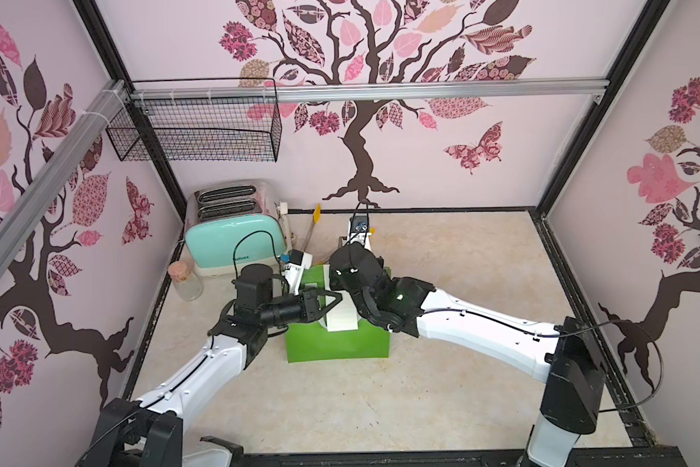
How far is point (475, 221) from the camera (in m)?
1.210
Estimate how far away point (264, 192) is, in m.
1.045
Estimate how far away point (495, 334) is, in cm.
50.3
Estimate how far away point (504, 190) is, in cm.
124.1
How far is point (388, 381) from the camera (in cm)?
88.4
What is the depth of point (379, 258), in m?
0.709
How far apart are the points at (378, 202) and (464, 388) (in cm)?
63.4
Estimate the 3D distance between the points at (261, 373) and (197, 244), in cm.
36.7
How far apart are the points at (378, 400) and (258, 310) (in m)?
0.389
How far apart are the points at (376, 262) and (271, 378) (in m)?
0.480
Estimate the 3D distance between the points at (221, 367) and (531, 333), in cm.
42.9
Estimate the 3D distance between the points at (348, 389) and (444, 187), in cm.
71.1
